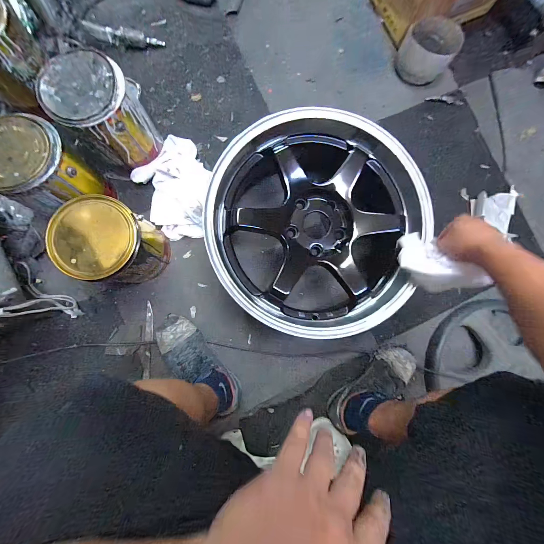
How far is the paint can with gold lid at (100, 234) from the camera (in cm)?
56.7
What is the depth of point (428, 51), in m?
0.680
